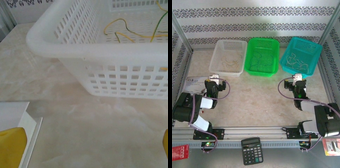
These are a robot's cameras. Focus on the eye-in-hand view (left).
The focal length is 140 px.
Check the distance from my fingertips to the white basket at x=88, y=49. 2.3in
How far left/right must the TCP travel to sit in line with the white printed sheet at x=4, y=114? Left: 3.8in
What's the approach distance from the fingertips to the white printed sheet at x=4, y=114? 1.9in
